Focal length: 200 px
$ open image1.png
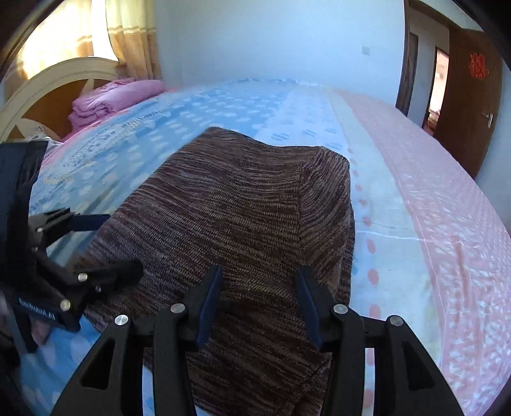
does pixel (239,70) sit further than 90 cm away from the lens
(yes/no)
Yes.
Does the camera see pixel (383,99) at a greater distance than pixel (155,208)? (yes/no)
Yes.
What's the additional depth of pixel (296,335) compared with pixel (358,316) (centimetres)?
3.5
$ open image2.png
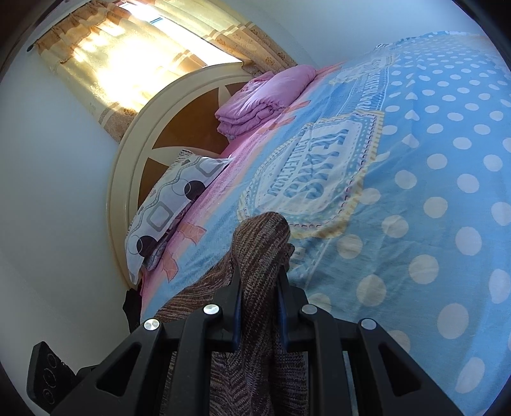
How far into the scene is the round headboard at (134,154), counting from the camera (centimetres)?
82.0
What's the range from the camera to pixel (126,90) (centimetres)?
74.8
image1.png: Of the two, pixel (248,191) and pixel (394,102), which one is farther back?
pixel (394,102)
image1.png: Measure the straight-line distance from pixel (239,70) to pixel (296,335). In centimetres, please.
224.2
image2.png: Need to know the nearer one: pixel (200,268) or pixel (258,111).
pixel (200,268)
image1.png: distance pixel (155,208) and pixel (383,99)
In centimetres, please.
226.9
